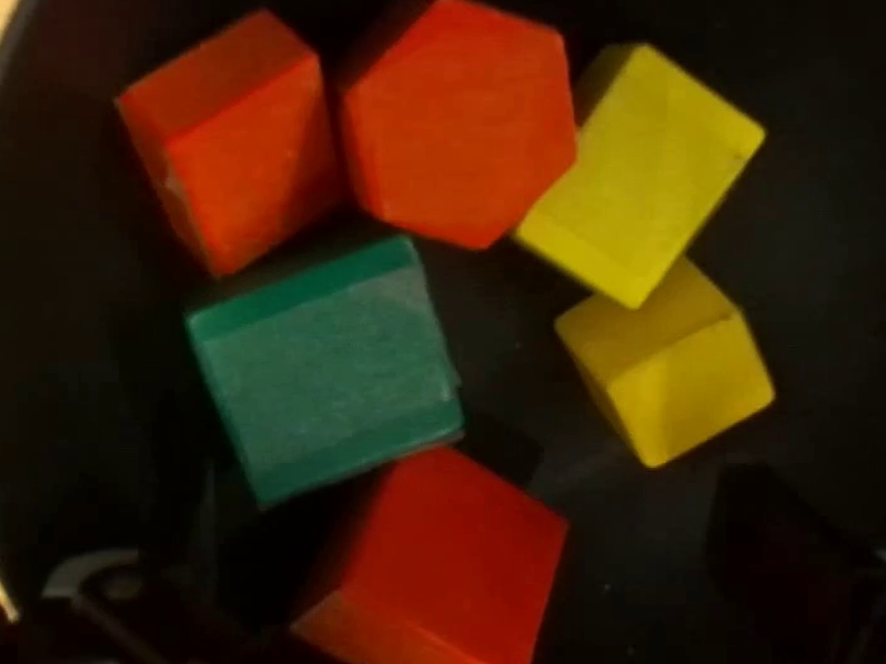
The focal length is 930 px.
Exceeds 0.02m in width: the orange-red block at (237, 148)?
A: No
B: Yes
B

Can you estimate how wide the green rectangular block at (325, 376) actually is?
A: 0.179m
B: 0.108m
C: 0.039m
D: 0.065m
C

Need depth of the orange-red block at (237, 148) from the camera.
A: 0.141m
B: 0.023m
C: 0.042m
D: 0.077m
A

Distance of the red cube-like block at (465, 564) relative to the darker yellow block at (673, 367)?
A: 0.154m
B: 0.262m
C: 0.090m
D: 0.053m
D

